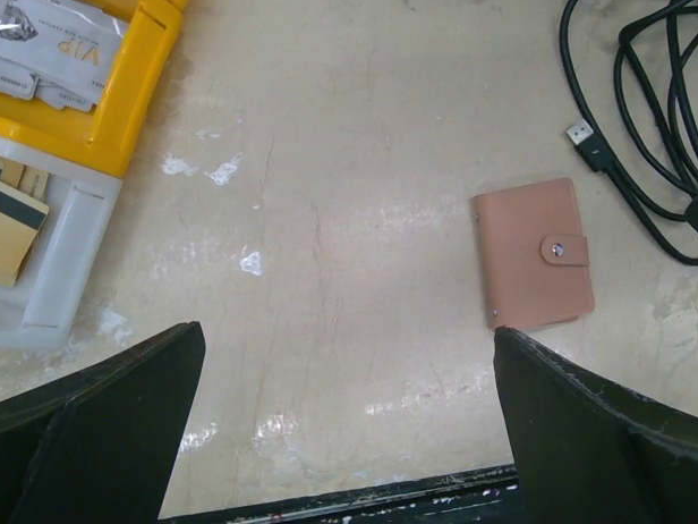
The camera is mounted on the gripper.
I need to line up with the yellow bin @ [90, 138]. How far sideways? Use a full sentence.
The off-center distance of the yellow bin @ [90, 138] from the gripper centerline is 16.9 cm to the left.

How far laterally do the gripper fingers have to travel to be aligned with the card holder @ [533, 245]? Use a full sentence.
The sideways correction needed to align the end effector with the card holder @ [533, 245] is 12.9 cm to the right.

